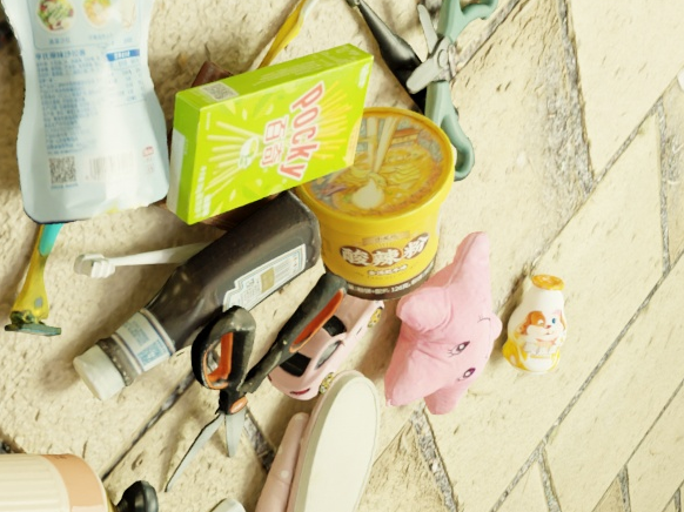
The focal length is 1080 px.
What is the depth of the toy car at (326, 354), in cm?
90.5
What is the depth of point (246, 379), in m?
0.818
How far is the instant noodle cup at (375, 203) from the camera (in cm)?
84.1
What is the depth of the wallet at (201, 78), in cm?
74.1
